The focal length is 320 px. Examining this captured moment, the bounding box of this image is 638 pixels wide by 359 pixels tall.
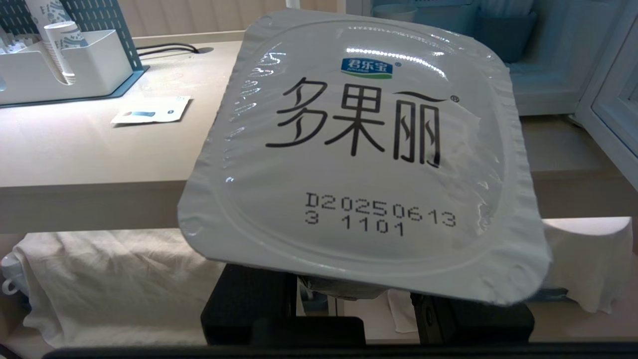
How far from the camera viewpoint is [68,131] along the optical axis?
1.896 ft

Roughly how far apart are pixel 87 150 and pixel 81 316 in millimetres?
531

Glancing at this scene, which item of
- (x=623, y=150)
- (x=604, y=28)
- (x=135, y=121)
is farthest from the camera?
(x=135, y=121)

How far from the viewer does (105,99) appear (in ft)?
2.25

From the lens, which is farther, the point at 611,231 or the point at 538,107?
the point at 611,231

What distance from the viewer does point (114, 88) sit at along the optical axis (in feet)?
2.32

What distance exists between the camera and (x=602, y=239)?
64.8 cm

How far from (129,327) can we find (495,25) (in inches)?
40.23

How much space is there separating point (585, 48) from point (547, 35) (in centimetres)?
7.8

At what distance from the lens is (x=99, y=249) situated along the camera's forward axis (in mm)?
779

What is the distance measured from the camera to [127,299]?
2.598ft

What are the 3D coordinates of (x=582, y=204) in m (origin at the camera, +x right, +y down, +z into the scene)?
(0.382, 0.034, 0.465)

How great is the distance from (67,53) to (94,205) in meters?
0.36

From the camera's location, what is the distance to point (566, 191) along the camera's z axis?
0.45m

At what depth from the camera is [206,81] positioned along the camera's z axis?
2.398ft

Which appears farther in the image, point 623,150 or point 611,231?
point 611,231

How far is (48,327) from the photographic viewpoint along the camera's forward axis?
0.80 metres

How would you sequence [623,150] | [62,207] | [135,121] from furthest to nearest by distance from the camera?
[135,121], [62,207], [623,150]

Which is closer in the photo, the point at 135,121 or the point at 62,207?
the point at 62,207

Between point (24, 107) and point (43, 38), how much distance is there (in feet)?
0.49

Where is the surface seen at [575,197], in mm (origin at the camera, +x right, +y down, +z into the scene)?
(365, 24, 455)

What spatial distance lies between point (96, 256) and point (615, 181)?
1015 mm

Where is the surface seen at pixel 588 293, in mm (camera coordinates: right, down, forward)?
(591, 249, 701)
